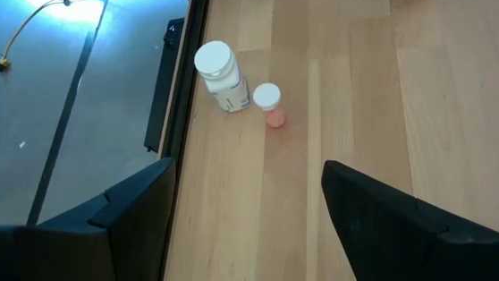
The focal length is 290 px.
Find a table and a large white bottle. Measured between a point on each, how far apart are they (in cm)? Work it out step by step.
Table: at (247, 218), depth ~ 30.3 cm
Large white bottle: at (221, 77), depth ~ 29.3 cm
Gap across the image ~ 14.9 cm
Depth gap = 30.3 - 29.3 = 1.0 cm
Total distance = sqrt(gap across the image**2 + depth gap**2) = sqrt(14.9**2 + 1.0**2) = 14.9 cm
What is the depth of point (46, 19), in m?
2.132
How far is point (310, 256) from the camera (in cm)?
27.0
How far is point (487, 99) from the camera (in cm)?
27.2
